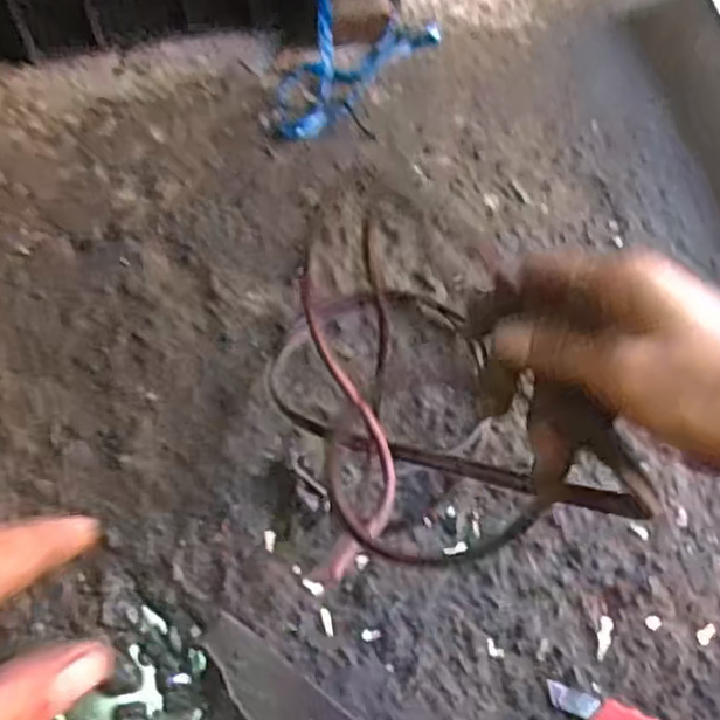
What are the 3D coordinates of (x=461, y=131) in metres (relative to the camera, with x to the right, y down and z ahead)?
(0.111, -0.251, 0.888)

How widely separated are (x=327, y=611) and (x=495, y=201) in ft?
1.478

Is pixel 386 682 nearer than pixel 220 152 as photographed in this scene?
Yes

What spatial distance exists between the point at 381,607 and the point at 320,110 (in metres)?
0.524

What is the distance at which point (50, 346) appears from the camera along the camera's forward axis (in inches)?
31.07

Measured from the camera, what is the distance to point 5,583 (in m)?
0.212

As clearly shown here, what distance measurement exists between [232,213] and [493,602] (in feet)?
1.524

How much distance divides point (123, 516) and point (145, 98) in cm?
45.1

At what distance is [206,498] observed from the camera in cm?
74.5

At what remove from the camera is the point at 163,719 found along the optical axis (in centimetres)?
67.7

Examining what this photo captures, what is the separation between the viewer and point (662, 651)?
706mm

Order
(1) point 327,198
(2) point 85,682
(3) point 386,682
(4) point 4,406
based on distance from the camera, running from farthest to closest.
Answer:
1. (1) point 327,198
2. (4) point 4,406
3. (3) point 386,682
4. (2) point 85,682

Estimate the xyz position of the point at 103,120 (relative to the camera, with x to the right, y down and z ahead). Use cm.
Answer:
(-27.7, -25.7, 86.8)

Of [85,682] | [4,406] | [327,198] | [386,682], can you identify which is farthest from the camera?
[327,198]

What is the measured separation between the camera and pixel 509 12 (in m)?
0.942

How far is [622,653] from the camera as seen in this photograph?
0.708m

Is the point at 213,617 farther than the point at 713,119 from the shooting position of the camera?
No

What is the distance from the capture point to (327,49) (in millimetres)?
888

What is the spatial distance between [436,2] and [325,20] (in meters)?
0.147

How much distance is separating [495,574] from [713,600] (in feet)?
0.652

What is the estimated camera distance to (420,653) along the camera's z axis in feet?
2.290

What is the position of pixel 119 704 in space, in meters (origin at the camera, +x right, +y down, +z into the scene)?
(-0.204, 0.292, 0.679)

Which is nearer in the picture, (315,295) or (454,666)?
(454,666)
